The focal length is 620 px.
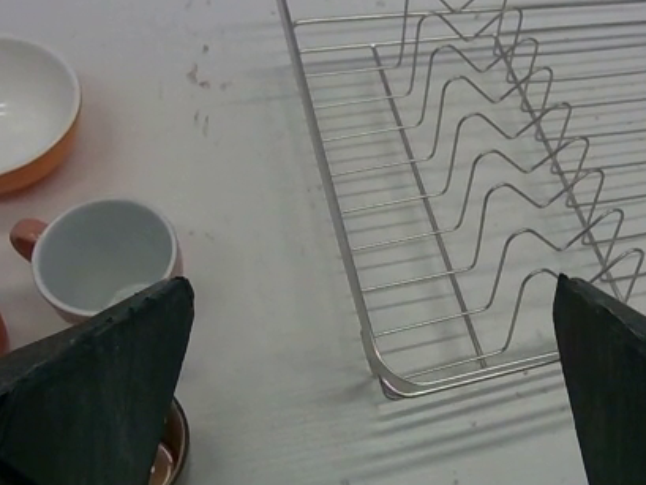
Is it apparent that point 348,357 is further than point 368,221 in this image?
No

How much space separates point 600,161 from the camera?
0.477m

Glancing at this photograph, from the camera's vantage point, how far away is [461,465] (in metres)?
0.366

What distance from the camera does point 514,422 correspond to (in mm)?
378

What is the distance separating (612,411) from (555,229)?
14.16 inches

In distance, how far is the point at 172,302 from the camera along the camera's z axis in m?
0.142

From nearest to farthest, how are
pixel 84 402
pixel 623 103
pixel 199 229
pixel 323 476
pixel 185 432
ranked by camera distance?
pixel 84 402, pixel 185 432, pixel 323 476, pixel 199 229, pixel 623 103

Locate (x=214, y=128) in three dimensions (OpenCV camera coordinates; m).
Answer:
(-0.081, -0.086, 0.472)

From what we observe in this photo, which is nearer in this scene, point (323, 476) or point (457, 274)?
point (323, 476)

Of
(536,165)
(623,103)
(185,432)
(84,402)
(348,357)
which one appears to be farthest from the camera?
(623,103)

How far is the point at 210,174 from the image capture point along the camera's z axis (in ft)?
1.489

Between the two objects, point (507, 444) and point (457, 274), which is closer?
point (507, 444)

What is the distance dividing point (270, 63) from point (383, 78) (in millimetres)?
92

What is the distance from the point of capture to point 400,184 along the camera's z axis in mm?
456

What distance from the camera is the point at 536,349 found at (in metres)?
0.398

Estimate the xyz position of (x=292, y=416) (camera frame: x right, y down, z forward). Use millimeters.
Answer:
(-17, 104, 377)

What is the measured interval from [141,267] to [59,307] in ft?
0.228

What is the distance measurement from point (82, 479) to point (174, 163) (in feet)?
1.217

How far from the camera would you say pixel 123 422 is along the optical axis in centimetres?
11.9

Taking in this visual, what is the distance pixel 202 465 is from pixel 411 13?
0.401m

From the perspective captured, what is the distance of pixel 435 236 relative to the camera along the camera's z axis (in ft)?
1.433

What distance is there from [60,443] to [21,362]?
0.014 m

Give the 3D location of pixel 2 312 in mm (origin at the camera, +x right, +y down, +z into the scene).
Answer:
(-193, 42, 400)
